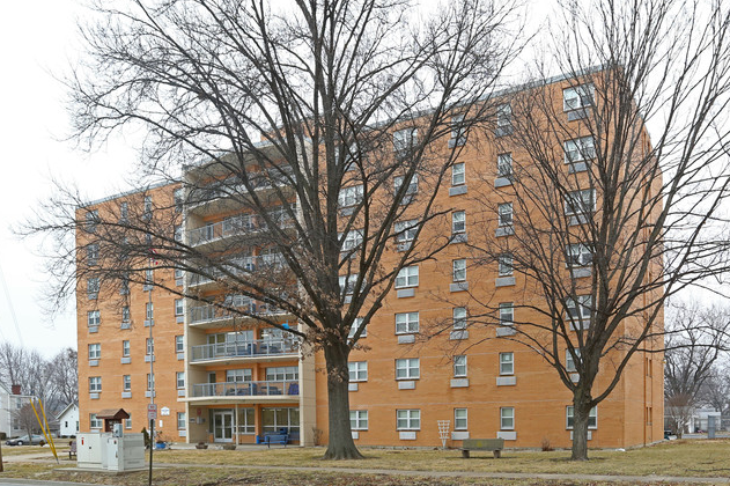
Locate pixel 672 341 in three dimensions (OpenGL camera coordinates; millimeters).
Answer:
(26243, -8434, -64717)

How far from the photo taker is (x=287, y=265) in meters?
29.4

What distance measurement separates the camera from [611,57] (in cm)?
2354

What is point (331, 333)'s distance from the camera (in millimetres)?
26140

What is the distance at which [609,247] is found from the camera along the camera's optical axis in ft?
80.0

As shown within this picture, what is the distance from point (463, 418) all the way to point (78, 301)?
23.4 m

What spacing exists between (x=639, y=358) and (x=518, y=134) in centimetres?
2048

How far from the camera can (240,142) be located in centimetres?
2570

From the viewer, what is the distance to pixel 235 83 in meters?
24.8

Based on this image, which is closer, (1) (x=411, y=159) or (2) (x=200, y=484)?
(2) (x=200, y=484)

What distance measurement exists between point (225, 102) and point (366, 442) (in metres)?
27.2

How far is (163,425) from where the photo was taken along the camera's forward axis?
57176 millimetres

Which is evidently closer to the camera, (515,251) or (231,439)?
(515,251)

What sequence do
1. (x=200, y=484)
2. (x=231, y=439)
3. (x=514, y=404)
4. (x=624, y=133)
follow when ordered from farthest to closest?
(x=231, y=439) > (x=514, y=404) > (x=624, y=133) > (x=200, y=484)

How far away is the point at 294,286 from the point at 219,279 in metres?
2.66

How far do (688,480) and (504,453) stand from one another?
19.2 m

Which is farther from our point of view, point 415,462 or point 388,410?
point 388,410

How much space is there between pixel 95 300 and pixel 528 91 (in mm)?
16693

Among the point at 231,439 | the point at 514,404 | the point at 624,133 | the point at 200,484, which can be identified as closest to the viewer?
the point at 200,484

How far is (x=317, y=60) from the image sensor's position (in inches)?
1007

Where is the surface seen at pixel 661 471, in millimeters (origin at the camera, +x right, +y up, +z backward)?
(7518, -5800, -19259)

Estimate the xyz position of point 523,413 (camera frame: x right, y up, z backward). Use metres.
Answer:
(8.35, -8.99, -40.00)

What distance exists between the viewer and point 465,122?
25.3 meters
